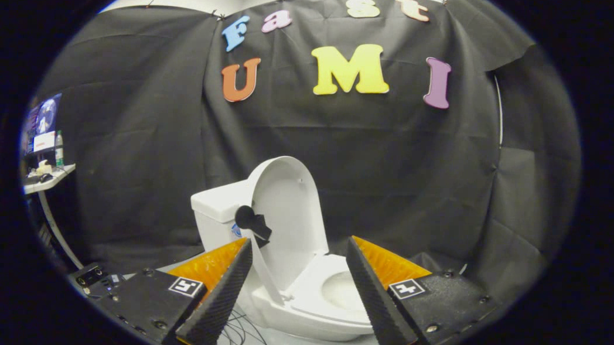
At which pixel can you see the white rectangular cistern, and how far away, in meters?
[218,211], 0.324 meters

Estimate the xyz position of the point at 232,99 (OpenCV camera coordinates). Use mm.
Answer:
(-491, -554, 1095)

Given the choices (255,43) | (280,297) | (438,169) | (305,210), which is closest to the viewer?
(280,297)

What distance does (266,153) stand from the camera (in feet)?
3.780

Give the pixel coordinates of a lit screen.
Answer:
(41, 120)

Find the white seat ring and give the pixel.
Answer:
(334, 294)

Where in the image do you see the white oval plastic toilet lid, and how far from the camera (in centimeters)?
[287, 218], 52.3 centimeters

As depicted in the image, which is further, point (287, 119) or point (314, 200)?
point (287, 119)

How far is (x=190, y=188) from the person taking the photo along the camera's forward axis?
1051mm

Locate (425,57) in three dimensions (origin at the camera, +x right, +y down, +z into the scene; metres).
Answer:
(0.610, -0.666, 0.633)

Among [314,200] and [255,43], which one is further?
[255,43]

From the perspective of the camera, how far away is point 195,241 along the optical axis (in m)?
1.069

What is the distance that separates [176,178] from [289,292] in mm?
991

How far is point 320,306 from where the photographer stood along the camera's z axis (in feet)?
1.189

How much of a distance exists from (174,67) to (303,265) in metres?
1.383

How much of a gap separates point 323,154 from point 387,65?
0.658 m

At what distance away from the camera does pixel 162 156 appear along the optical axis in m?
0.862

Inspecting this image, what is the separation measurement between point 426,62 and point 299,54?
72.4cm

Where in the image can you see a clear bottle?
[60,150]

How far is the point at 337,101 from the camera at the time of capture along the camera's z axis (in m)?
0.903

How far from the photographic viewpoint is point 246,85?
3.437ft

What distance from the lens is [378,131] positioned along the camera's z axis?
0.873m

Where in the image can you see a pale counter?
(50, 184)
